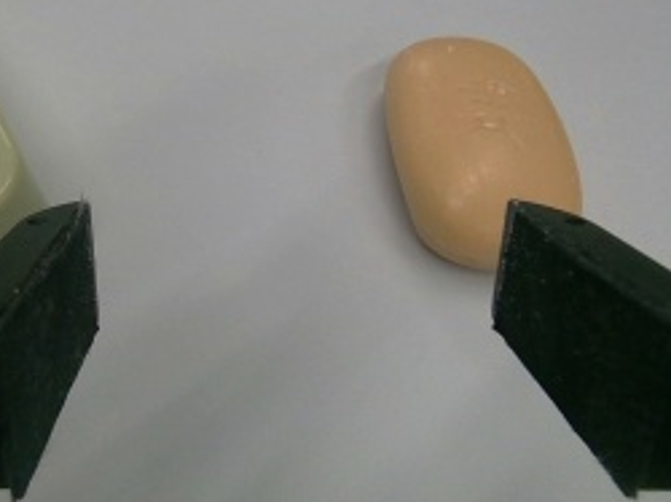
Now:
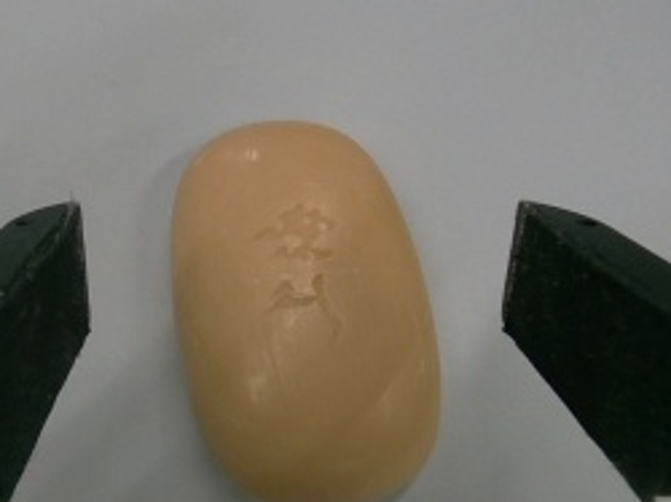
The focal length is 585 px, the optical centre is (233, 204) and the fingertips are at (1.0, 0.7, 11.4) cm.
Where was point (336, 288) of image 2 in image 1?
[514, 126]
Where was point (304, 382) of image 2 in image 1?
[496, 175]
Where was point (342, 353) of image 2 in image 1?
[521, 161]
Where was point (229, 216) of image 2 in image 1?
[435, 80]
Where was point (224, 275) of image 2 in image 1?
[435, 111]
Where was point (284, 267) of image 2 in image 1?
[478, 109]
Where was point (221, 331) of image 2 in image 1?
[435, 143]
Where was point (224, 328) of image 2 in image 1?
[437, 141]
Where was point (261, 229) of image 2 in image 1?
[461, 87]
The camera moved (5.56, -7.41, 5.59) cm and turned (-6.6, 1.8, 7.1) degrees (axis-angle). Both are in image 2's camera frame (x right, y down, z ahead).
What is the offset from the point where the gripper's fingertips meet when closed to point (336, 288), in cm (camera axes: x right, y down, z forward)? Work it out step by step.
In image 1: (514, 126)
Lens distortion: small
With the camera's turn undone = (514, 126) rotated by (6.6, -1.8, -7.1) degrees = (483, 24)
Shift in y = 24 − 288 = -264 px
Pixels from centre = 24 − 204 = -180 px
Depth = (focal length × move down − pixels from centre × move ahead) ÷ shift = (585 × (-7.41) − (-180) × 5.59) ÷ (-264) = (-4334.85 − (-1006.2)) ÷ (-264) = -3328.65 ÷ (-264) = 12.6 cm
Right of the camera = (x − centre x) × depth ÷ focal length = (336 − 233) × 12.6 ÷ 585 = 2.2 cm
Down from the camera = (y − centre y) × depth ÷ focal length = (288 − 204) × 12.6 ÷ 585 = 1.8 cm
Offset = (right, down, depth) − fingertips = (2.2, 1.8, 12.6) − (1.0, 0.7, 11.4) = (1.2, 1.1, 1.2) cm
Would the fingertips close on that exact spot? maybe
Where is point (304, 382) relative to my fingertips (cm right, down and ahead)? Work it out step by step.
In image 1: (496, 175)
Lens distortion: small
With the camera's turn undone = (496, 175) rotated by (6.6, -1.8, -7.1) degrees = (468, 76)
Shift in y = 76 − 382 = -306 px
Pixels from centre = 76 − 204 = -128 px
Depth = (focal length × move down − pixels from centre × move ahead) ÷ shift = (585 × (-7.41) − (-128) × 5.59) ÷ (-306) = (-4334.85 − (-715.52)) ÷ (-306) = -3619.33 ÷ (-306) = 11.8 cm
Right of the camera = (x − centre x) × depth ÷ focal length = (304 − 233) × 11.8 ÷ 585 = 1.4 cm
Down from the camera = (y − centre y) × depth ÷ focal length = (382 − 204) × 11.8 ÷ 585 = 3.6 cm
Offset = (right, down, depth) − fingertips = (1.4, 3.6, 11.8) − (1.0, 0.7, 11.4) = (0.4, 2.9, 0.4) cm
Would the fingertips close on that exact spot? no
